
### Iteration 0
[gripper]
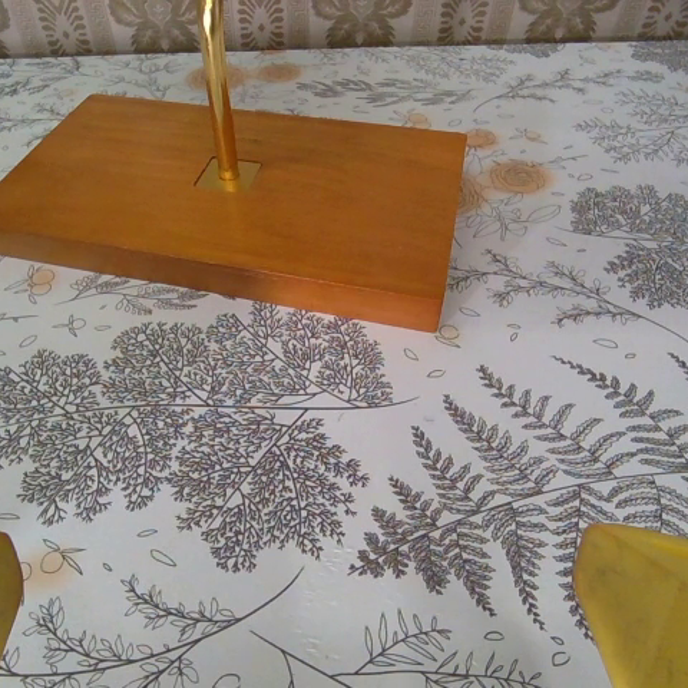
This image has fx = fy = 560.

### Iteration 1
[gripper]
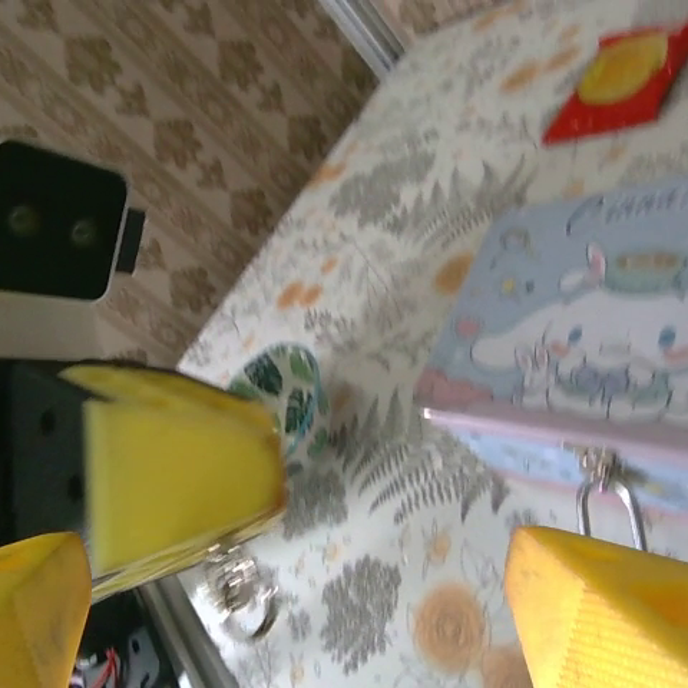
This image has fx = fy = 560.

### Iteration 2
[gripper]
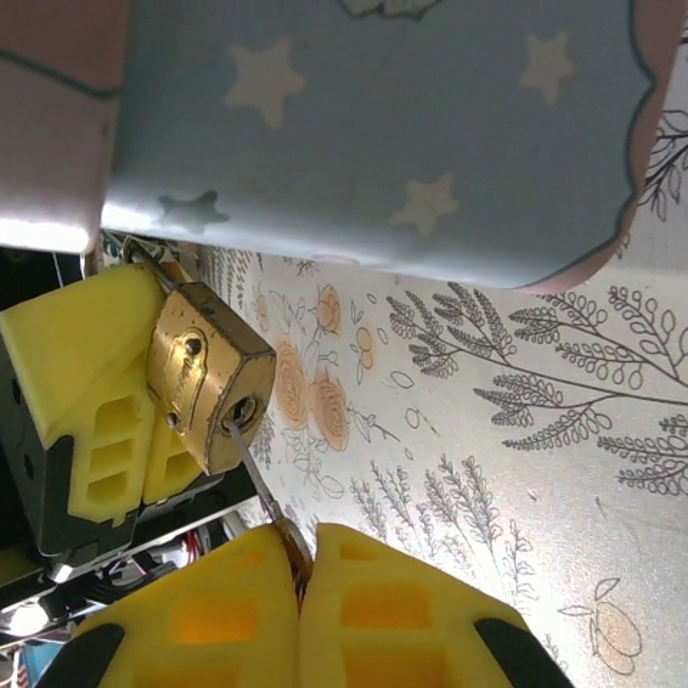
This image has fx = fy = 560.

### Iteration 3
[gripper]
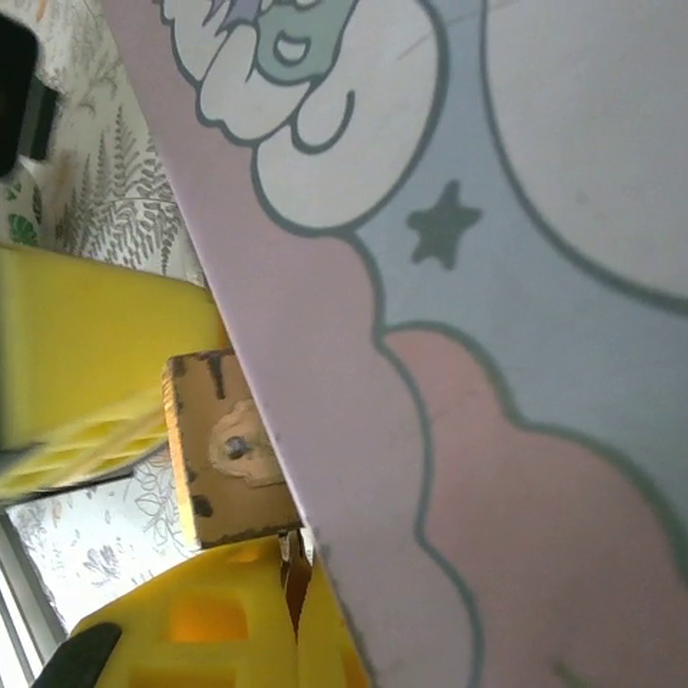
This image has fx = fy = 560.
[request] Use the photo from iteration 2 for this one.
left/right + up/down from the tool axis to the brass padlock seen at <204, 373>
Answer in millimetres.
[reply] left 17 mm / up 22 mm
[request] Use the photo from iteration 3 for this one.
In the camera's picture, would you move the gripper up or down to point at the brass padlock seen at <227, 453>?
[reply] up
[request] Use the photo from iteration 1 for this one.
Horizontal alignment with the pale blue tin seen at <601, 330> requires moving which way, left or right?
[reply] right
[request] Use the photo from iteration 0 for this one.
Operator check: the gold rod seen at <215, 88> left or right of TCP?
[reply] left
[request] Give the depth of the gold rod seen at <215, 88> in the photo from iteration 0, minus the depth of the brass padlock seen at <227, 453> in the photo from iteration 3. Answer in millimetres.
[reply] 147 mm
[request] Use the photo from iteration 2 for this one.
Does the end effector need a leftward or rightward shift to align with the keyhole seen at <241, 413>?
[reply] left
